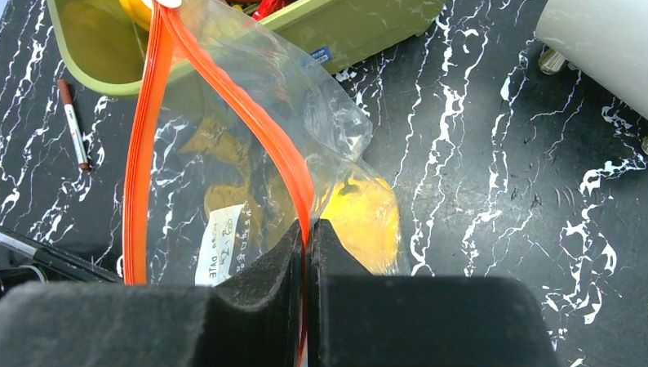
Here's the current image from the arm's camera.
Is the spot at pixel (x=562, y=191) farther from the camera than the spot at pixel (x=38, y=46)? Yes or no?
No.
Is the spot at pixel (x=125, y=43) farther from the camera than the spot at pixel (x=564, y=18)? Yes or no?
Yes.
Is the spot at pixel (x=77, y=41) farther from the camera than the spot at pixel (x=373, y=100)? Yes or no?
No.
